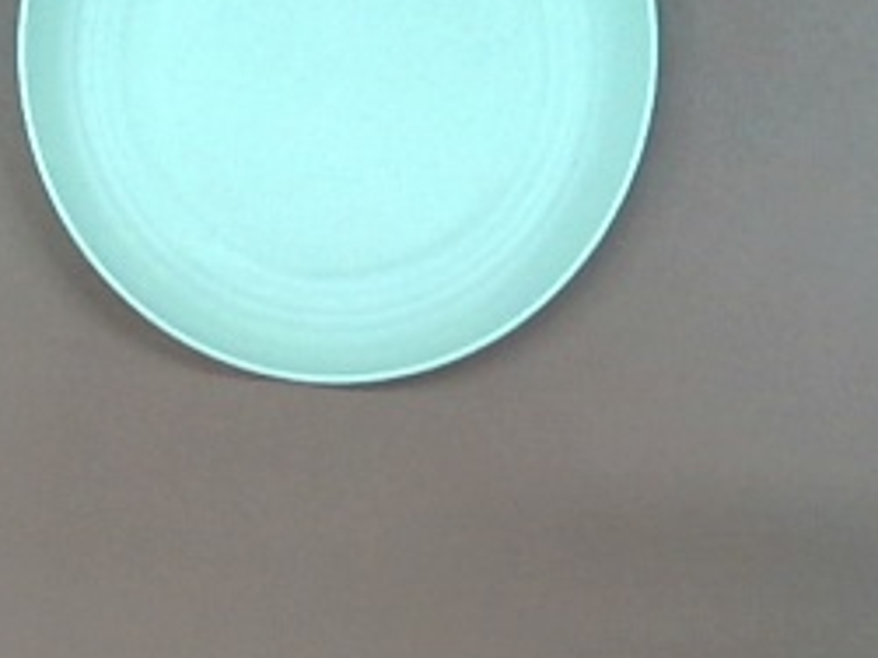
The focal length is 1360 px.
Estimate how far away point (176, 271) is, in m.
0.50
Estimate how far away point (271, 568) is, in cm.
54.5
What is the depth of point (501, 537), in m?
0.54
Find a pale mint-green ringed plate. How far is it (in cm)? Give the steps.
Location: (344, 12)
Endpoints: (23, 27), (655, 66)
Size in pixels = √((655 - 23)² + (66 - 27)²) = 633 px
True size ≈ 22.3 cm
Distance = focal length × true size / size in pixels = 1360 × 22.3 / 633 = 47.9 cm
